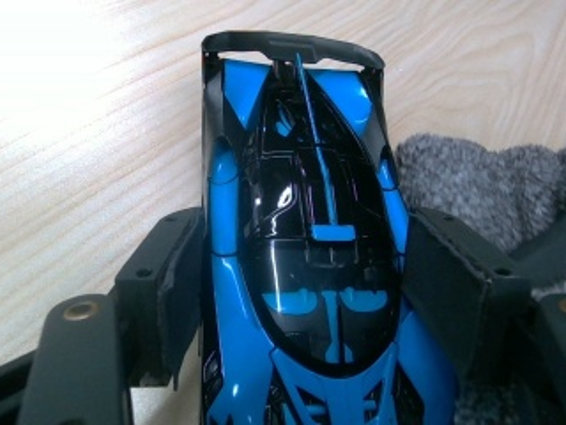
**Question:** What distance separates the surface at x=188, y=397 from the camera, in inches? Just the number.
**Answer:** 3.9

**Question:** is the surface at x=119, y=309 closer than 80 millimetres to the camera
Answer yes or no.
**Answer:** yes

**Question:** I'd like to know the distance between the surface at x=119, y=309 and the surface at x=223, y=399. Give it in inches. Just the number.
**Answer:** 1.0

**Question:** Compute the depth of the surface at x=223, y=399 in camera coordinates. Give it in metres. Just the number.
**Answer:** 0.072

